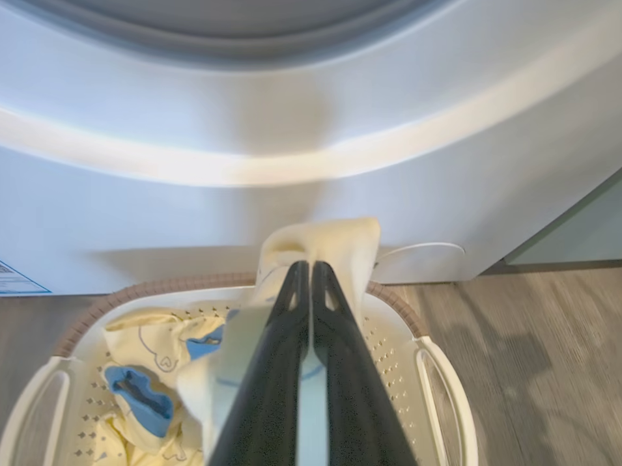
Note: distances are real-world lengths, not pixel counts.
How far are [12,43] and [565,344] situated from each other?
652mm

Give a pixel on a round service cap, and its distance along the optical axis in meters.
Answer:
(418, 257), 0.368 meters

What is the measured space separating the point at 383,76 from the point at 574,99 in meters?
0.117

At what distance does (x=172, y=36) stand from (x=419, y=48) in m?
0.136

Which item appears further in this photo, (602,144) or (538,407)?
(538,407)

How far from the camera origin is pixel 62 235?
0.980 feet

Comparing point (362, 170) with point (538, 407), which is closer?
point (362, 170)

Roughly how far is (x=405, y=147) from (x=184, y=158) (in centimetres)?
15.8

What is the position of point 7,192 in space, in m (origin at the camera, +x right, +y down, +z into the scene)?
(-0.239, -0.031, 0.243)

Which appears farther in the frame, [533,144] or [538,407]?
[538,407]

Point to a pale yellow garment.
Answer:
(330,240)

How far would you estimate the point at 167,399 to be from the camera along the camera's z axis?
0.251 metres

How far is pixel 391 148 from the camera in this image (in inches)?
8.88

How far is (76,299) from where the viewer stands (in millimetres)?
411

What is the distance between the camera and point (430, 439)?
0.240 meters

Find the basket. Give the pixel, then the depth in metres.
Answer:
(439, 370), 0.242 metres

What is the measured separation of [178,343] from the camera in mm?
260

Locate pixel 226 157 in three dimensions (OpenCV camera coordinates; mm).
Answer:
(-63, -55, 236)

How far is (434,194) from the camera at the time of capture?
0.264 metres

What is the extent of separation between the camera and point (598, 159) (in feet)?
0.763
